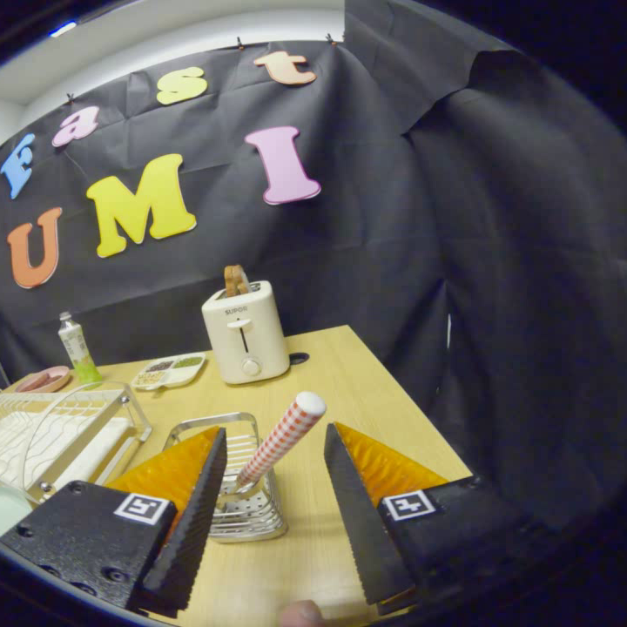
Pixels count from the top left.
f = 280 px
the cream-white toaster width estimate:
12 cm
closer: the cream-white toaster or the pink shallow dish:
The cream-white toaster
